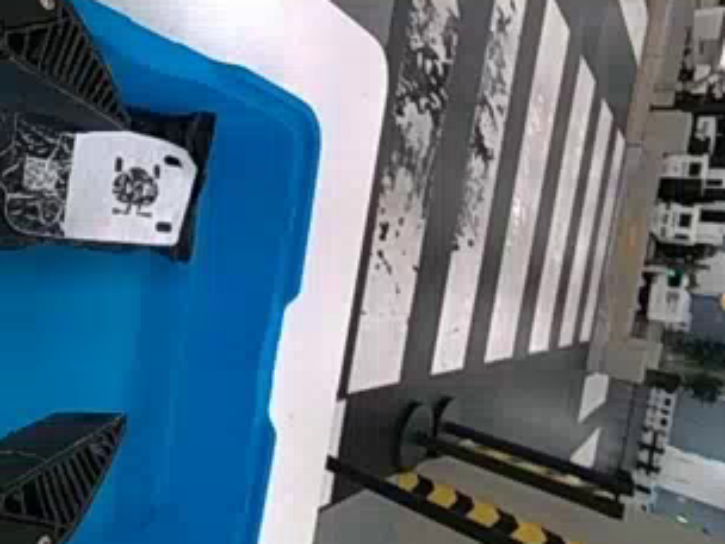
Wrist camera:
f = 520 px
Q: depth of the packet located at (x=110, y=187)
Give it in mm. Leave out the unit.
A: 232
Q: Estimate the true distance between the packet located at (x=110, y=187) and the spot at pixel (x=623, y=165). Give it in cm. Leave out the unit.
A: 655
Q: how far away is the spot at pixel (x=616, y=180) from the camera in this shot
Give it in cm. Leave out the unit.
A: 577
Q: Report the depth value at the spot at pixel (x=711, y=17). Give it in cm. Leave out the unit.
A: 726
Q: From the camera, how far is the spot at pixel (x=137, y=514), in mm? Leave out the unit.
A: 329
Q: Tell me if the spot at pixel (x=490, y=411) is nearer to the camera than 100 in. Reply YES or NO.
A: NO.
